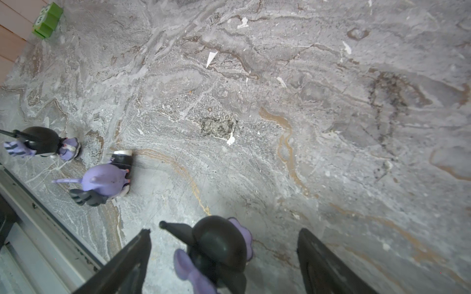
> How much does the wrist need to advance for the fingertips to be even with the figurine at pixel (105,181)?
2.2 in
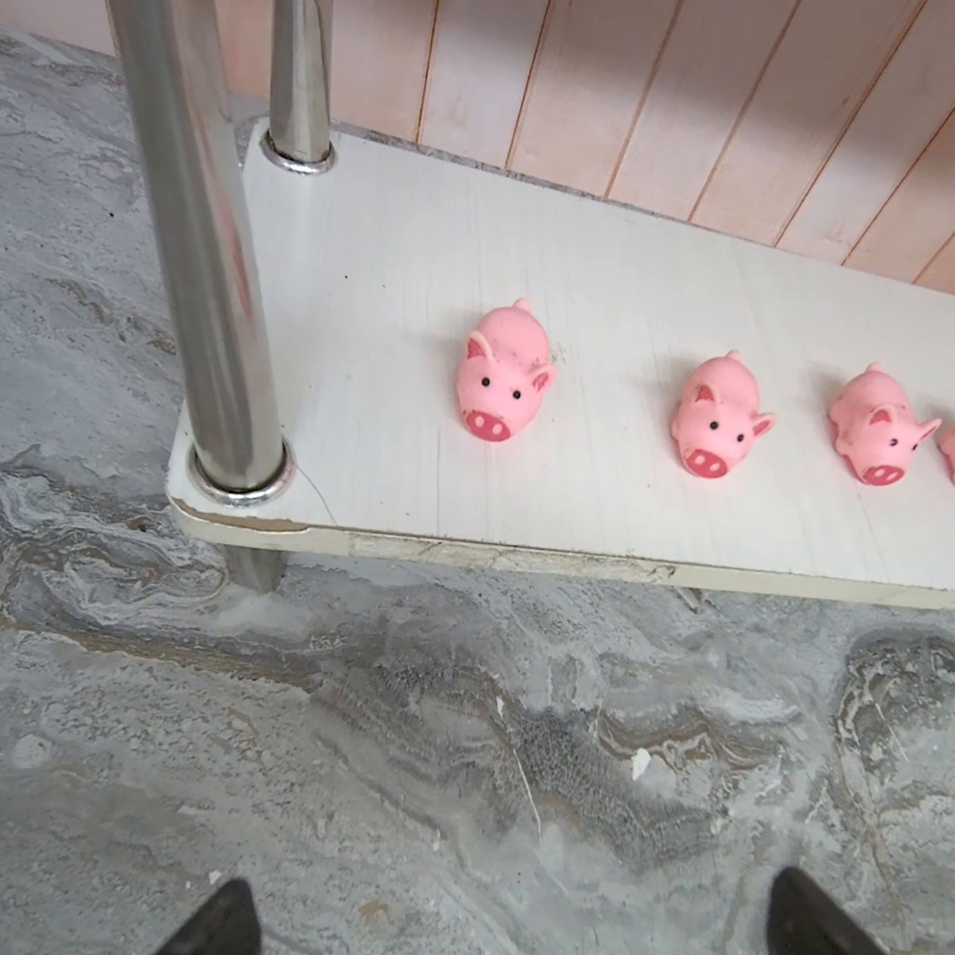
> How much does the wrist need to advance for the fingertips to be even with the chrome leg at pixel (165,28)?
2.0 in
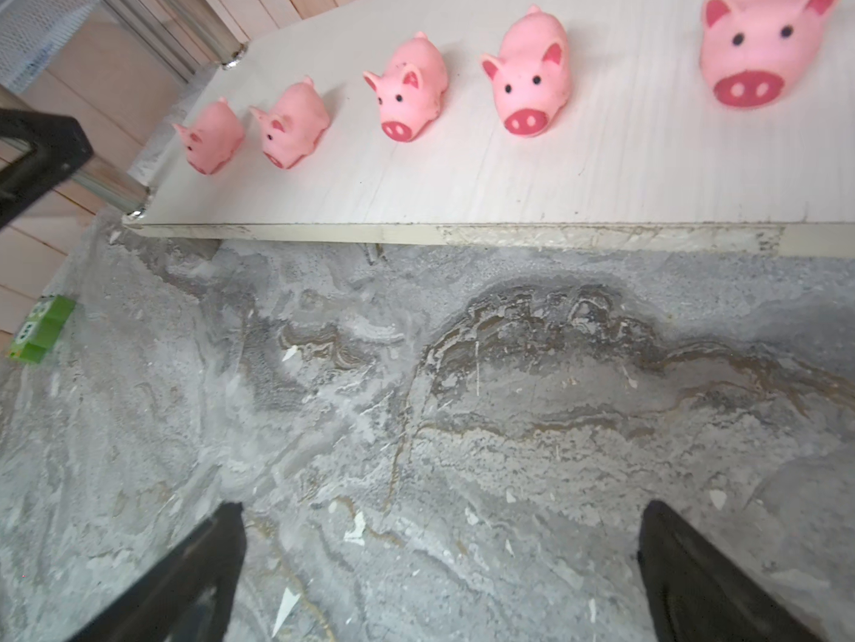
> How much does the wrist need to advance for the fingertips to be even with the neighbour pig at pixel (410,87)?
5.9 in
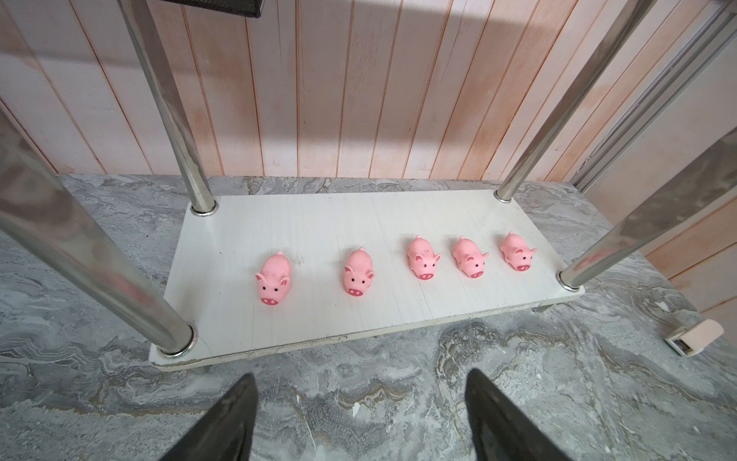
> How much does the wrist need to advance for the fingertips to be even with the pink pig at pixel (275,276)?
5.7 in
